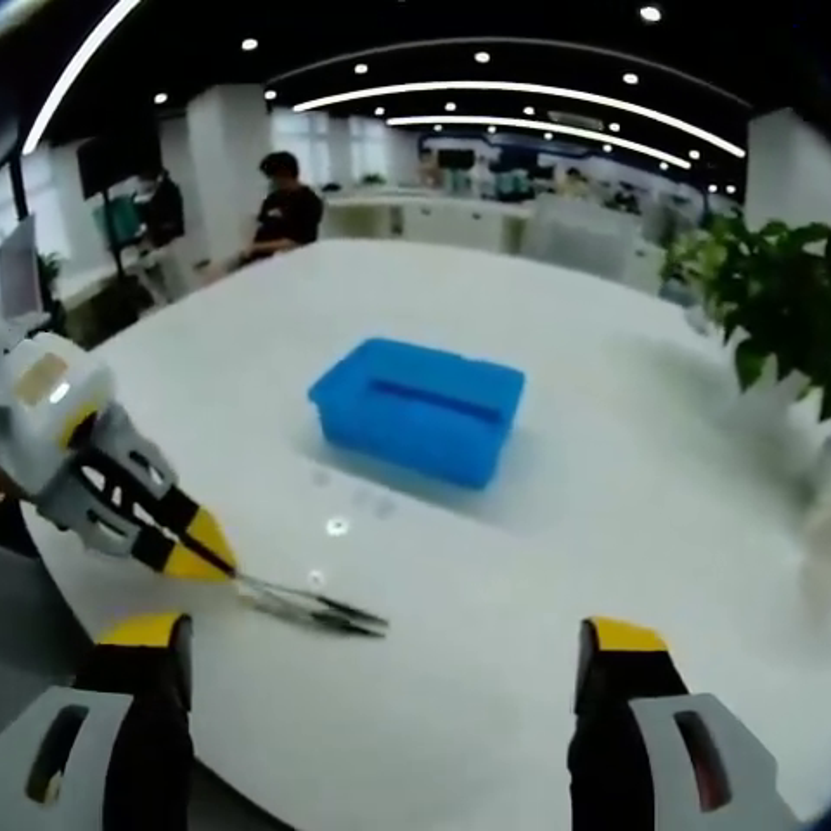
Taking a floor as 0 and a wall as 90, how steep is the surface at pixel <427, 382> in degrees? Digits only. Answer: 77
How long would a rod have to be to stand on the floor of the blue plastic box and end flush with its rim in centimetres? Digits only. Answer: 5.0
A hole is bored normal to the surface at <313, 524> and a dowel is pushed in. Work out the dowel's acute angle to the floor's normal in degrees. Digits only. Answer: 0
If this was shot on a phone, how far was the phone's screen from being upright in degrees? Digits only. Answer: 38
